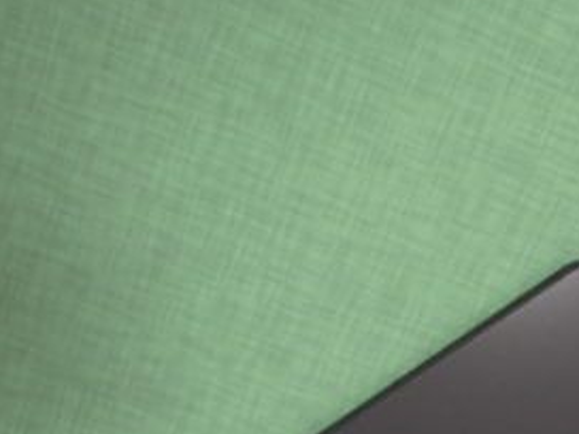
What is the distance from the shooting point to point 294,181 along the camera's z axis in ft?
0.850

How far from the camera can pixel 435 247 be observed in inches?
10.21

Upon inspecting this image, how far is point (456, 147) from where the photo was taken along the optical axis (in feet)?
0.837

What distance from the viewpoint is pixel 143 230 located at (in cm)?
26.3

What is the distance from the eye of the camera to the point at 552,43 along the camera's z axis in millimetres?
250

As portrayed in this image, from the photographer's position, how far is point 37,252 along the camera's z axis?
26.6cm

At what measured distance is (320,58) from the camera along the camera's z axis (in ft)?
0.833

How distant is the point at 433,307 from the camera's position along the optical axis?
262 millimetres
